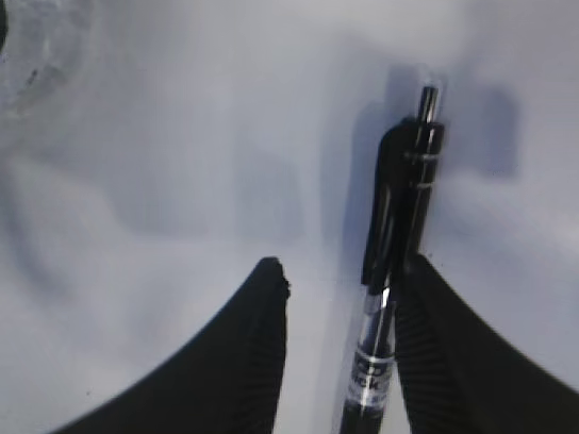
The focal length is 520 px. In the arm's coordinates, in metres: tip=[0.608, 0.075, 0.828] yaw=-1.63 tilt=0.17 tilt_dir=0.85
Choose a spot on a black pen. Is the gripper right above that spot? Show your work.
Black pen: at (410, 147)
Where the gripper would land: (349, 216)
Gap right in the picture ≈ 0.016 m
Gap up in the picture ≈ 0.024 m
Picture right, in the arm's axes = (cos(yaw), sin(yaw)) = (cos(-1.63), sin(-1.63)) = (-0.059, -0.998)
Picture up, in the arm's axes = (-sin(yaw), cos(yaw)) = (0.998, -0.059)
Move = gap right × picture right + gap up × picture up = 0.016 × (-0.059, -0.998) + 0.024 × (0.998, -0.059) = (0.023, -0.017) m
Target = tip + move = (0.608, 0.075) + (0.023, -0.017) = (0.631, 0.058) m
Length of the move = √(0.023² + (-0.017)²) = 0.029 m
Lined up (within 0.02 m)? 0.029 ≥ 0.02, so no
